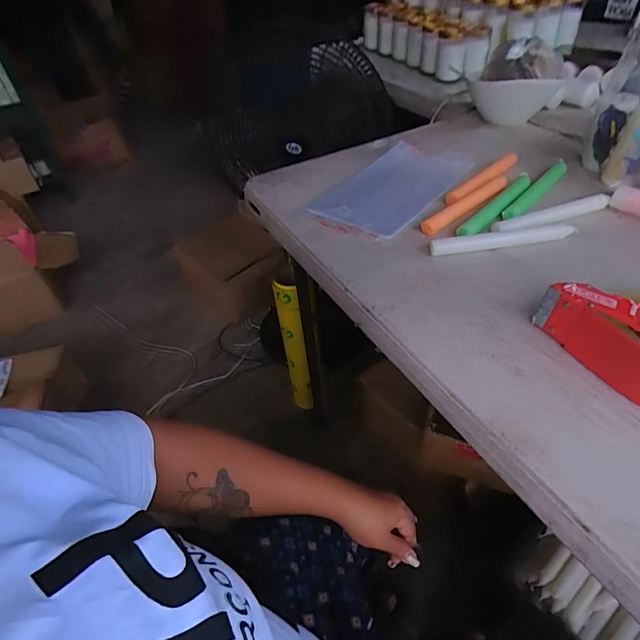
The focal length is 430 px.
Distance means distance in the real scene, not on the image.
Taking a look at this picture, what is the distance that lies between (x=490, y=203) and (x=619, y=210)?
0.196 meters

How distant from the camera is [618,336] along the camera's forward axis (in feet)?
1.257

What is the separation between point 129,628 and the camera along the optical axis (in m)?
0.170

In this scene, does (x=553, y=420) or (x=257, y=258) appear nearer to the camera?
(x=553, y=420)

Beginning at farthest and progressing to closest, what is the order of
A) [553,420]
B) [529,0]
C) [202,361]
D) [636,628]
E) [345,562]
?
[202,361]
[529,0]
[636,628]
[345,562]
[553,420]

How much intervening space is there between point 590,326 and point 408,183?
0.390 m

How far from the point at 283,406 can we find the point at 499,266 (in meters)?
0.941

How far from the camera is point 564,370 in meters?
0.429

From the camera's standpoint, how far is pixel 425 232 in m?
0.625

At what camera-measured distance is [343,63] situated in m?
0.972

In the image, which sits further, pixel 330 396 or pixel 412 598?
pixel 330 396

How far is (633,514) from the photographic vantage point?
0.312m

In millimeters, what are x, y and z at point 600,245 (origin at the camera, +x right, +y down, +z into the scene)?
(385, -102, 575)

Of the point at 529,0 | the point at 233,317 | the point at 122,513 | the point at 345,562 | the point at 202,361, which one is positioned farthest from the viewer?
the point at 233,317

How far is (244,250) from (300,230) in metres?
0.974

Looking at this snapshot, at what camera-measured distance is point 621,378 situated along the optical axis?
0.392 meters

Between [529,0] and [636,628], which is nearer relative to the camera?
[636,628]

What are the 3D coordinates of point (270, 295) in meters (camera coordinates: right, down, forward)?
(-0.181, -0.085, 1.637)

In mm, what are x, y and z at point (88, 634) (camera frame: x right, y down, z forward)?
(-93, 126, 166)

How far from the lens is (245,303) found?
1.685 m

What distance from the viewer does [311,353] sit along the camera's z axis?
1170 mm

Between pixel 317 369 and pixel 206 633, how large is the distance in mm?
1030

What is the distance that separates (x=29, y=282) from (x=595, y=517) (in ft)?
6.102
